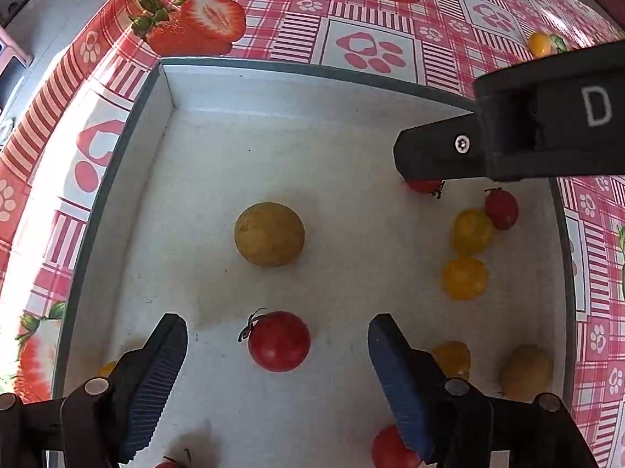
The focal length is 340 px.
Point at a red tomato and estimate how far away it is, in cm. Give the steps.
Pixel: (278, 341)
Edge pixels: (261, 367), (297, 316)
Span in pixels = √((297 - 261)² + (367 - 316)²) = 62 px
True span ≈ 2.3 cm
Depth = focal length × true span / span in pixels = 340 × 2.3 / 62 = 12.6 cm
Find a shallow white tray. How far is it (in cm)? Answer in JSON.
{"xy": [169, 87], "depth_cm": 16.1}
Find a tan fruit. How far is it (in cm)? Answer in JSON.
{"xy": [269, 234], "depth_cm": 12.7}
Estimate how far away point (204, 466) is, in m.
0.11
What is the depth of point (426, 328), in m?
0.14
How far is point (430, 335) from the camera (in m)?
0.13
